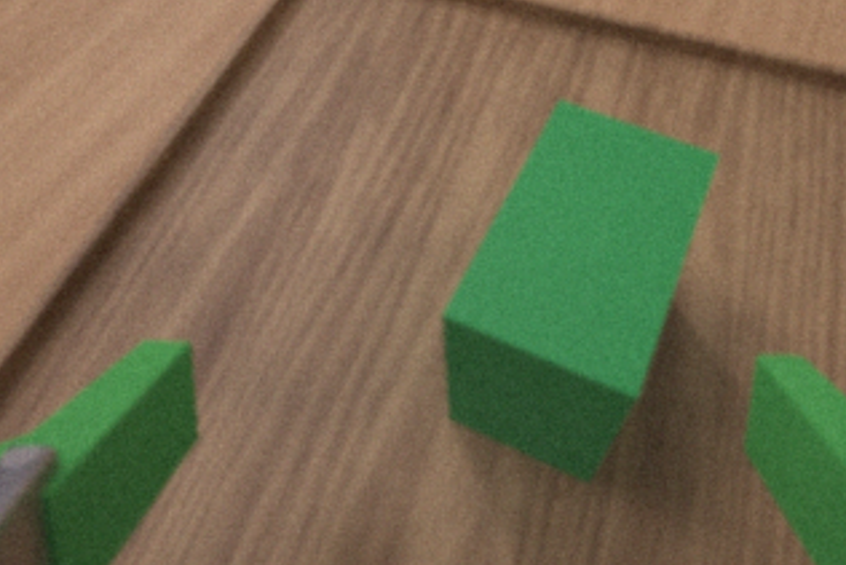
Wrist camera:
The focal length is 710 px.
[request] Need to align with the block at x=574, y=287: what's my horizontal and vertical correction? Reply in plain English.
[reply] Shift it 2.1cm right and 1.6cm up.
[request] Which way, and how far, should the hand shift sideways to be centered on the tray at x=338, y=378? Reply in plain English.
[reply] 4.0cm left, approximately.
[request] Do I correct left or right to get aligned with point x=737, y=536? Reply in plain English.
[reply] Point x=737, y=536? right.
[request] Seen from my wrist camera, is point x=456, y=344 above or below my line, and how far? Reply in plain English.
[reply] Target offset 0.3cm up.
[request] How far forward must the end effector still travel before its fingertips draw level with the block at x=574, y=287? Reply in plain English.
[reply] That'd be 1.6cm.
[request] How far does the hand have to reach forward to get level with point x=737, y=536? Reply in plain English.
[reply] Roughly 3.2cm.
